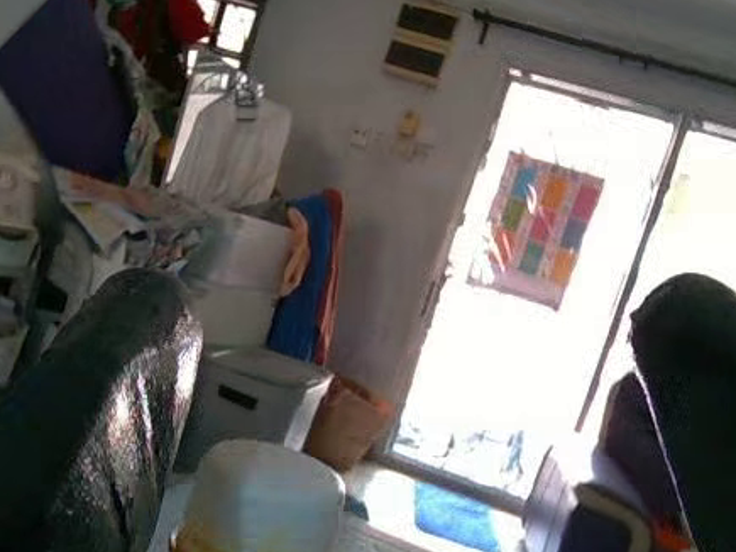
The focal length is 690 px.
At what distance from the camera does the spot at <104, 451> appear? Around 6.6 centimetres.
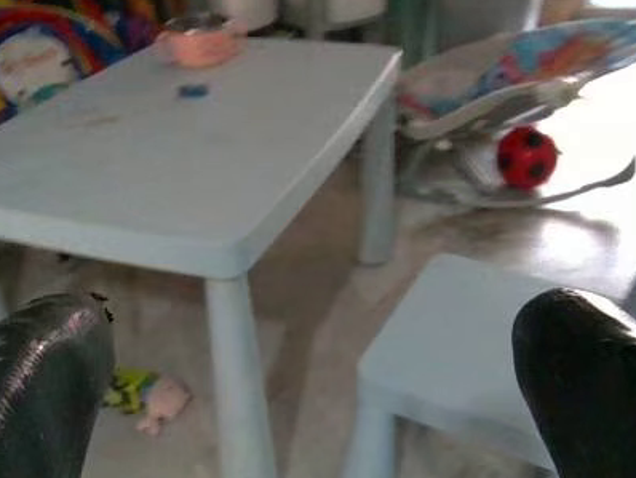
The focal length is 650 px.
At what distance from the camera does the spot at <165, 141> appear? Around 89.4 centimetres.
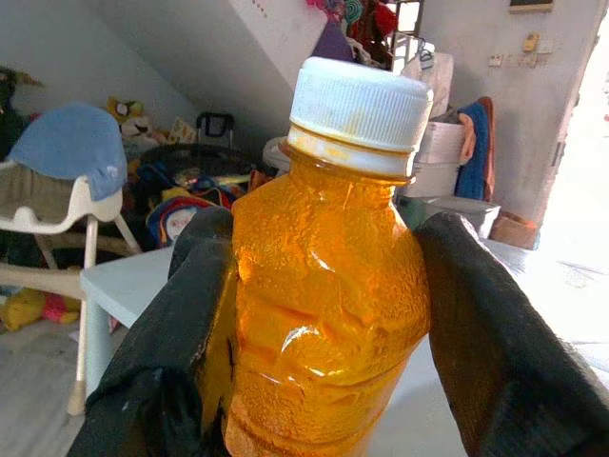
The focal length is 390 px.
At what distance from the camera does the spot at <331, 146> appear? Around 7.4 centimetres.
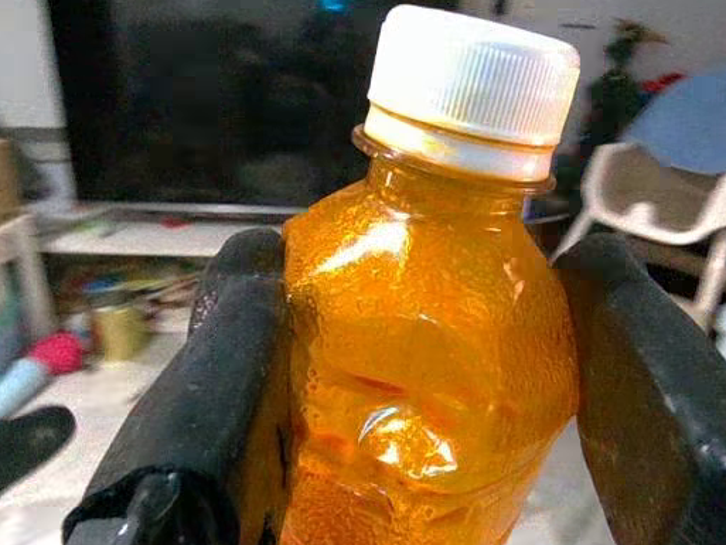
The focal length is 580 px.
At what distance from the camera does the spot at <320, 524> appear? Around 8.9 centimetres.
